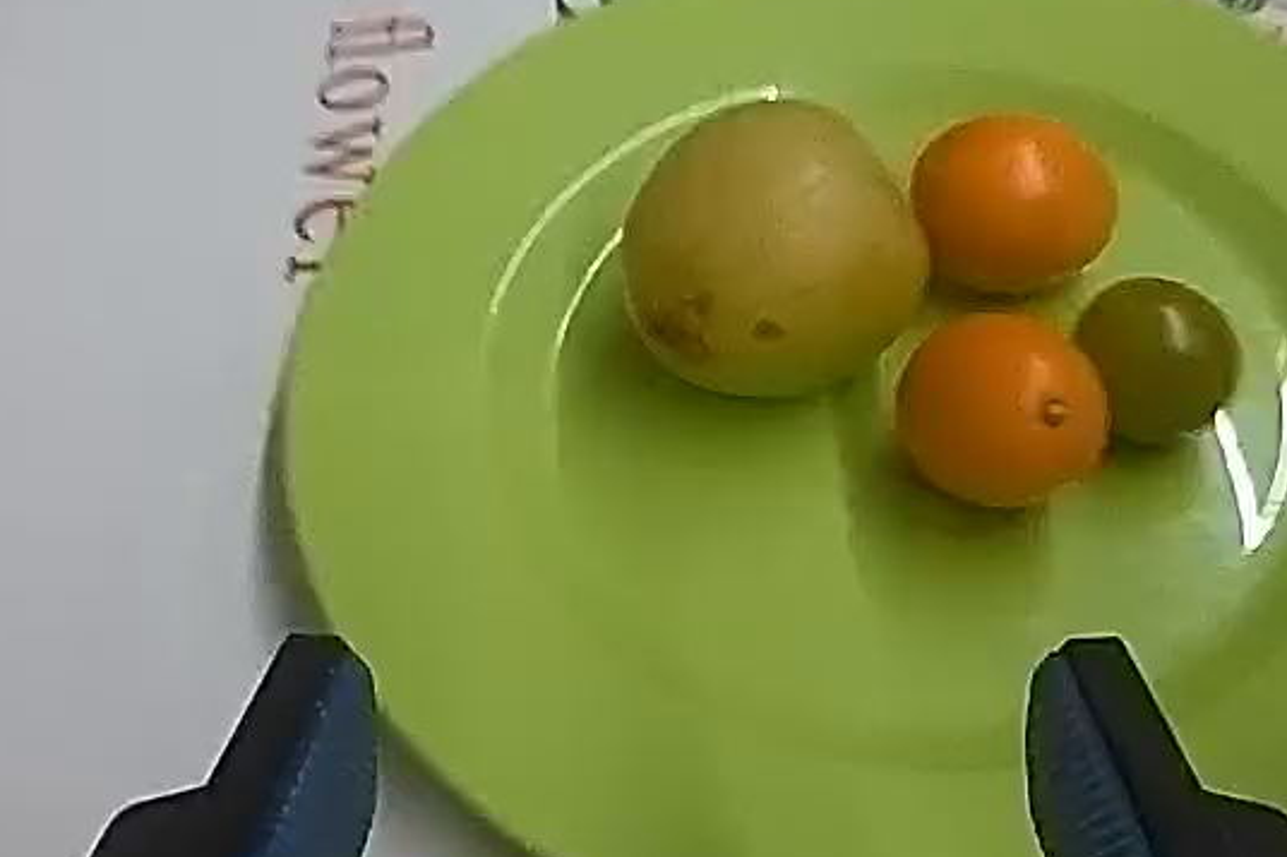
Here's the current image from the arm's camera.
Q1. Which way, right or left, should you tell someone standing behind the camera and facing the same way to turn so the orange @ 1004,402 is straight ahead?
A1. Right.

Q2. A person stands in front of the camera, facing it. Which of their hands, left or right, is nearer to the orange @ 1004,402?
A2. Left.

